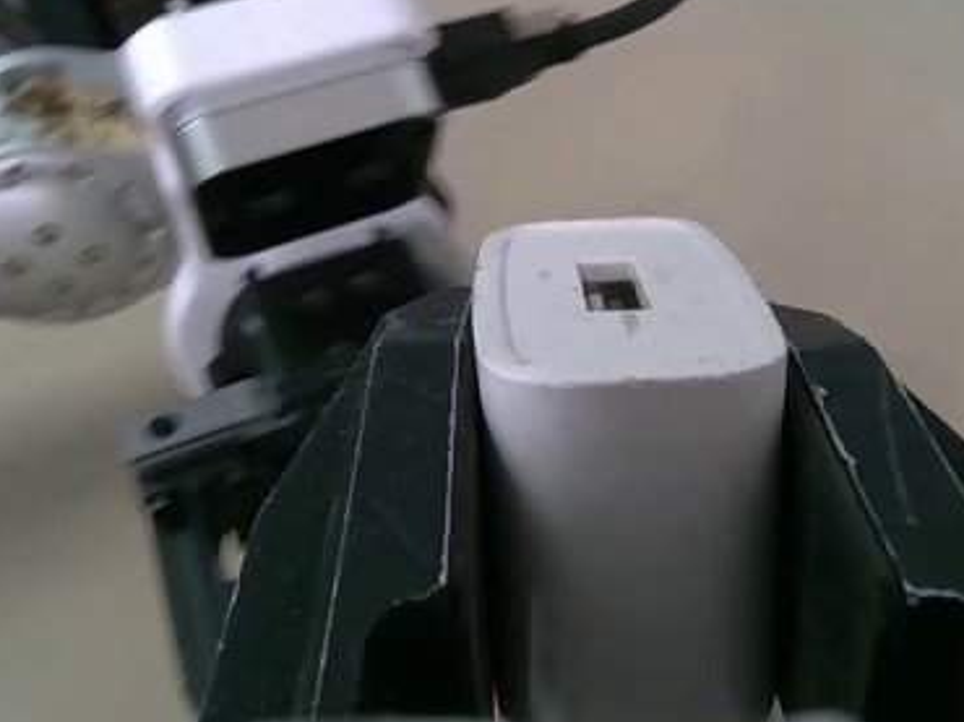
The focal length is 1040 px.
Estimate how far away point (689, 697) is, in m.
0.075
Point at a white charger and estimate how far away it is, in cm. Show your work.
Position in the image: (626, 340)
Endpoints: (498, 518), (775, 514)
Apparent span = sqrt((775 - 498)^2 + (518 - 514)^2) = 277 px
True span ≈ 1.9 cm
Depth = focal length * true span / apparent span = 1040 * 1.9 / 277 = 7.1 cm
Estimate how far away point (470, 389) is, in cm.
7.4
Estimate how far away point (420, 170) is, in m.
0.187
